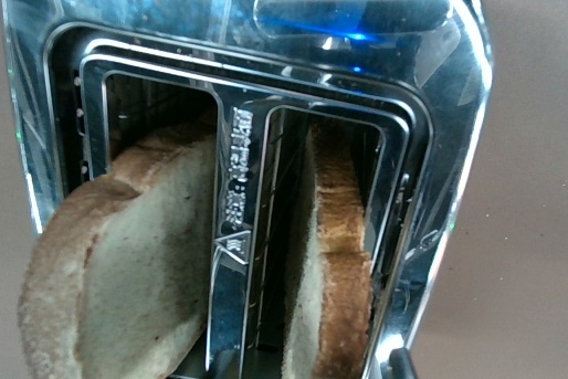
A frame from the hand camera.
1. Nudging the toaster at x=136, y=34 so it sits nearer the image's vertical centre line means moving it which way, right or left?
right
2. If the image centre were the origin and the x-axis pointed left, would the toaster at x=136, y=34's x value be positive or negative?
positive
